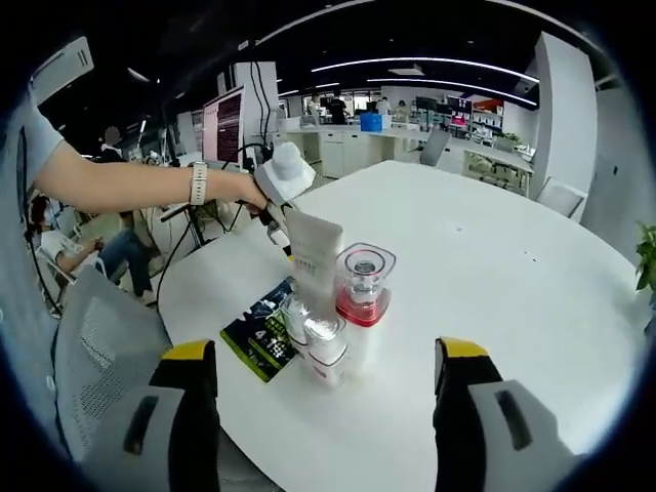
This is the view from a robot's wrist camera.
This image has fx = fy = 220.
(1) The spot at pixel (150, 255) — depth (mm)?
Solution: I'd estimate 1387 mm.
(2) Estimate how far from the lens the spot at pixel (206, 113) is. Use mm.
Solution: It's roughly 563 mm from the lens.
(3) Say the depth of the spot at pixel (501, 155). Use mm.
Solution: About 1718 mm from the camera.
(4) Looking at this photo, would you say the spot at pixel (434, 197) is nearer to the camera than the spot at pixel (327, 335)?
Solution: No
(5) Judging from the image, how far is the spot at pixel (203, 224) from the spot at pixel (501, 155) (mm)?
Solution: Looks like 3465 mm.
